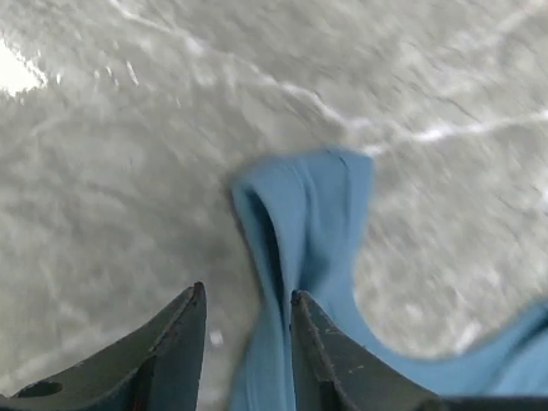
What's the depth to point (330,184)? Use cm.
23.8 centimeters

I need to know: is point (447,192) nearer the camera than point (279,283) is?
no

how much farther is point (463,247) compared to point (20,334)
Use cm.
9.5 centimeters

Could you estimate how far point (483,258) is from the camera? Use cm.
30.2 centimeters

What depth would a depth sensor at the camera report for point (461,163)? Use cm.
28.2 centimeters

